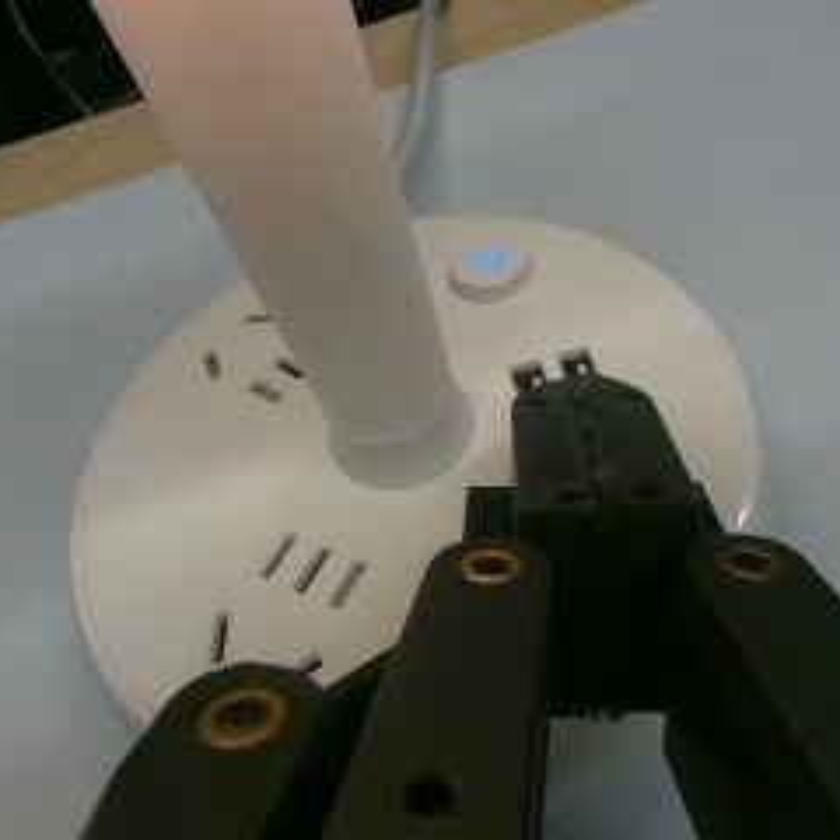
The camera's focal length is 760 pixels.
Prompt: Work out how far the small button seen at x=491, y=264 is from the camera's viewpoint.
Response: Depth: 0.146 m.

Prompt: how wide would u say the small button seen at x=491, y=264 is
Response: I'd say 0.016 m.

